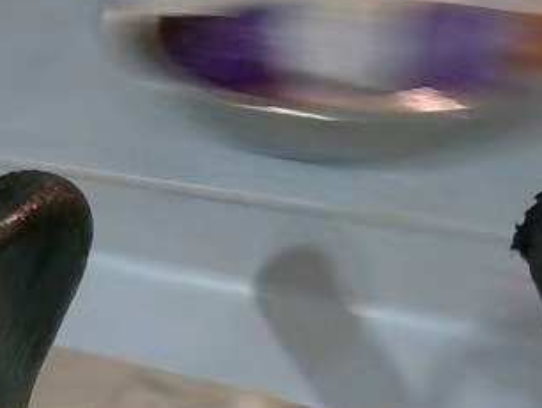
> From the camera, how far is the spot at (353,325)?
0.171 m
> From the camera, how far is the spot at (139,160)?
0.227 m
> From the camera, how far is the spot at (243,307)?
0.179 m
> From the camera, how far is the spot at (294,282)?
0.179 m
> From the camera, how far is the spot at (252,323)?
0.179 m
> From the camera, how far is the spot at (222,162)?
0.224 m
